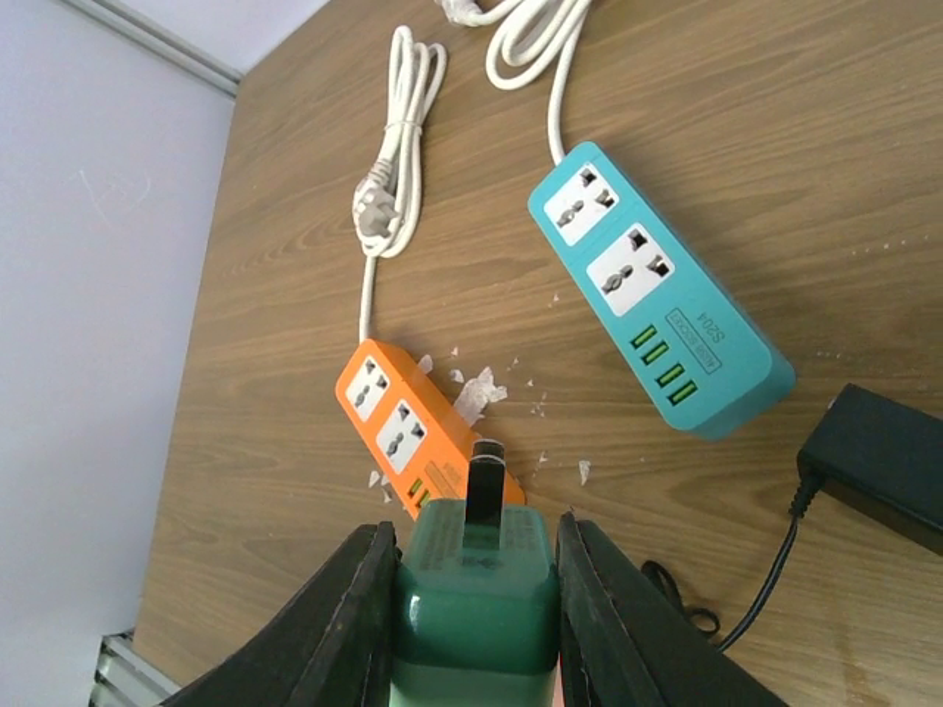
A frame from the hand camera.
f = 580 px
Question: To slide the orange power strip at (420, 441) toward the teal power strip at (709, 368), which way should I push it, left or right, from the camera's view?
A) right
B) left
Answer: A

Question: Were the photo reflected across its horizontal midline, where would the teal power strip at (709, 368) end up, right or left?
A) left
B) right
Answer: B

